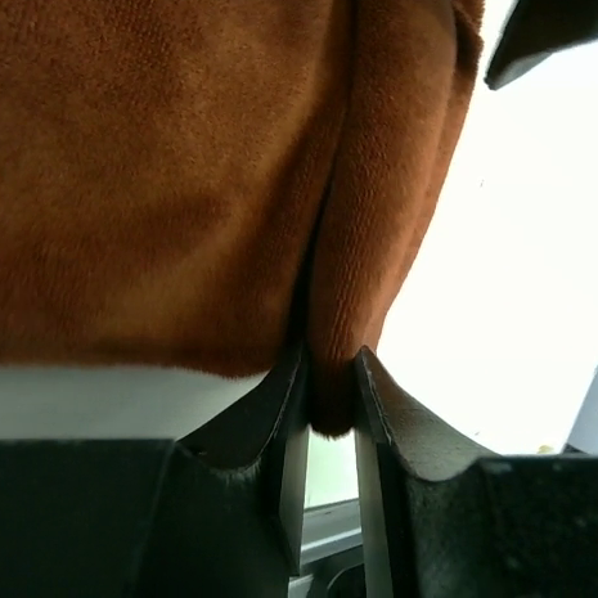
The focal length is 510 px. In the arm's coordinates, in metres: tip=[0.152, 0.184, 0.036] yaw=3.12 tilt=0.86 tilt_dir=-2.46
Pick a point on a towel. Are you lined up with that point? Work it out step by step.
Towel: at (161, 163)
Where the gripper would land, going straight down: (260, 320)
Error right in the image ≈ -0.031 m
Error up in the image ≈ 0.055 m
Image right, in the arm's axes = (cos(yaw), sin(yaw)) = (cos(3.12), sin(3.12)) = (-1.000, 0.022)
Image up, in the arm's axes = (-sin(yaw), cos(yaw)) = (-0.022, -1.000)
Move = error right × image right + error up × image up = -0.031 × (-1.000, 0.022) + 0.055 × (-0.022, -1.000) = (0.030, -0.056) m
Target = tip + move = (0.152, 0.184) + (0.030, -0.056) = (0.182, 0.128) m
Distance to move = √(0.030² + (-0.056)²) = 0.064 m
Lined up (within 0.02 m)? 0.064 ≥ 0.02, so no
